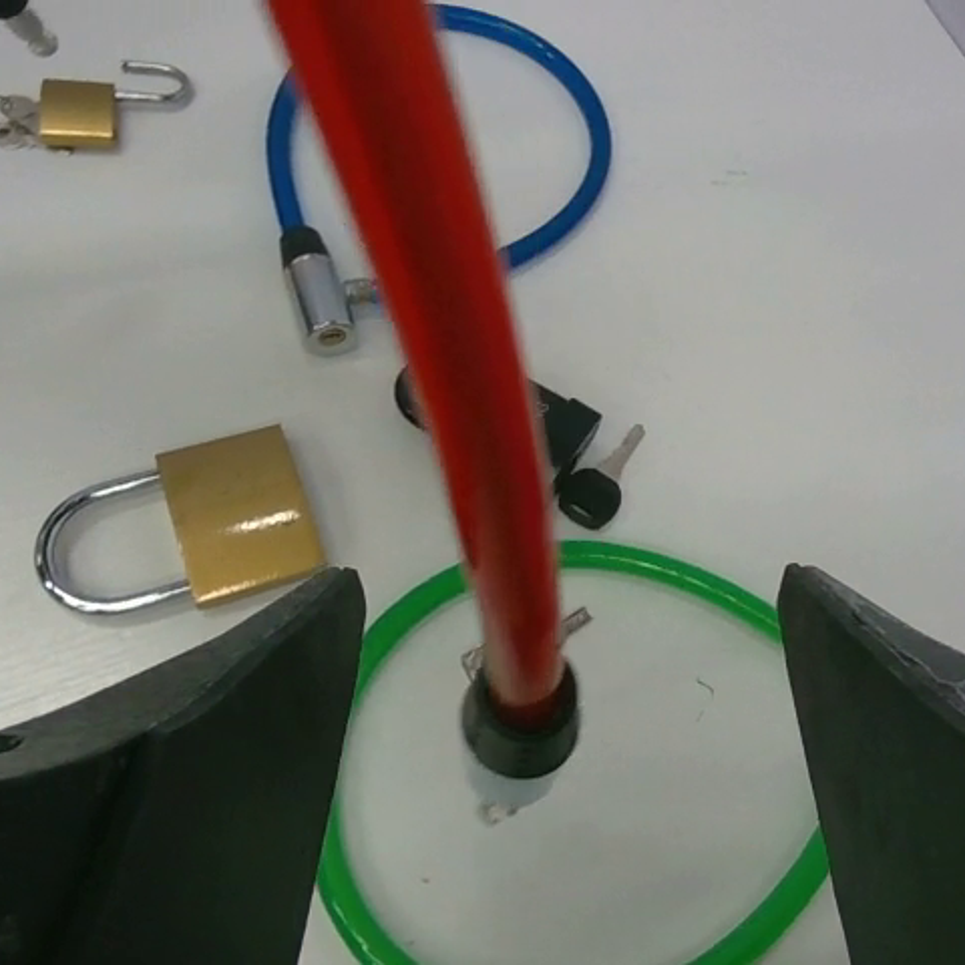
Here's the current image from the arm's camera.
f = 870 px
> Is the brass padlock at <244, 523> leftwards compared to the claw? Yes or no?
Yes.
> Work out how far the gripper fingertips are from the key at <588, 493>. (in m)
0.240 m.
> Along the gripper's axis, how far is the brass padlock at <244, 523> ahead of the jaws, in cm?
12.0 cm.
